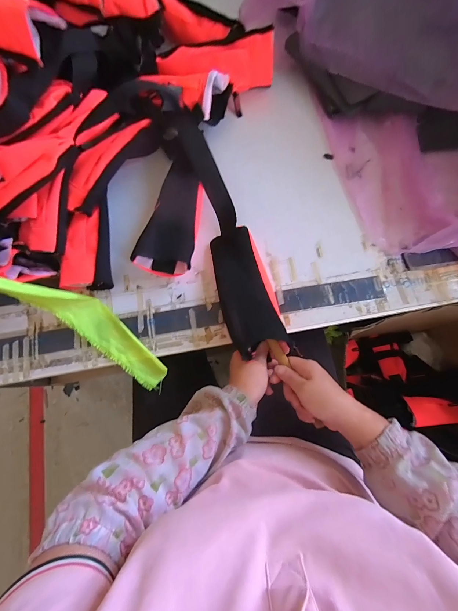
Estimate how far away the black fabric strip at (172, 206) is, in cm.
47.8
